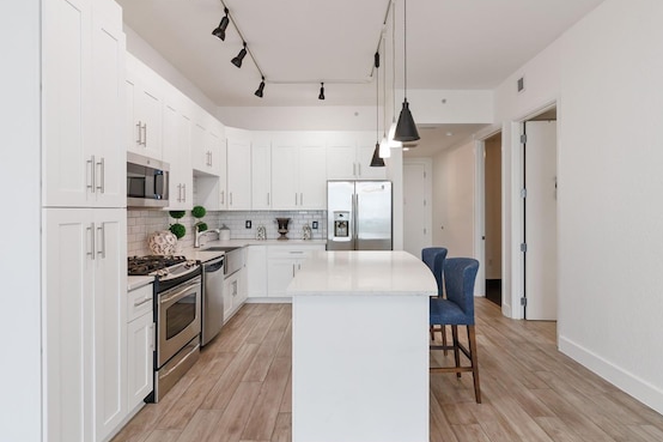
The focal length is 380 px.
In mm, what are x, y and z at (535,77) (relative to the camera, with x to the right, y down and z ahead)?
(2063, -1447, 3765)

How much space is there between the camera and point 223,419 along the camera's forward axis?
7.60 feet

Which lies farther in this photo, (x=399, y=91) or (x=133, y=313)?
(x=399, y=91)

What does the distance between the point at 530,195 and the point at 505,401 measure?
258 cm

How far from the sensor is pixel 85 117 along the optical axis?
73.7 inches

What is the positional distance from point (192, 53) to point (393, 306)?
324 centimetres

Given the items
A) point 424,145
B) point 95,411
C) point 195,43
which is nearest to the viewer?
point 95,411

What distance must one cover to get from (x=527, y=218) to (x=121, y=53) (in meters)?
4.10

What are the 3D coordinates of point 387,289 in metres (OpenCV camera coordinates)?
(0.29, 0.35, 1.92)

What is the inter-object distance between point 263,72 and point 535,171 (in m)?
3.27

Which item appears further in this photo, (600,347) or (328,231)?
(328,231)

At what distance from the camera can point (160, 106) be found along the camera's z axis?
10.6 ft

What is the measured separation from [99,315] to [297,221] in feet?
12.7

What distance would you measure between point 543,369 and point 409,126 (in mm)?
2236

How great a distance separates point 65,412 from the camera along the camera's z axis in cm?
171

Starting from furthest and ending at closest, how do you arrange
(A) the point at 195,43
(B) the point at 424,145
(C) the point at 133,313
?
1. (B) the point at 424,145
2. (A) the point at 195,43
3. (C) the point at 133,313

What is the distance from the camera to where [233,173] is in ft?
17.6

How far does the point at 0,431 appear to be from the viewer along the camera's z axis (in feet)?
5.32

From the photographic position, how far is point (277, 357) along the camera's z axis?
3311 mm

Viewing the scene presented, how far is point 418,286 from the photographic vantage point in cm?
199

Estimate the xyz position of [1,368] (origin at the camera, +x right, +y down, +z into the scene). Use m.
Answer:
(-1.37, 0.62, 1.62)

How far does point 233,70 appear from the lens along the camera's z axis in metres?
4.23

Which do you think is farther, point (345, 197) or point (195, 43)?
point (345, 197)
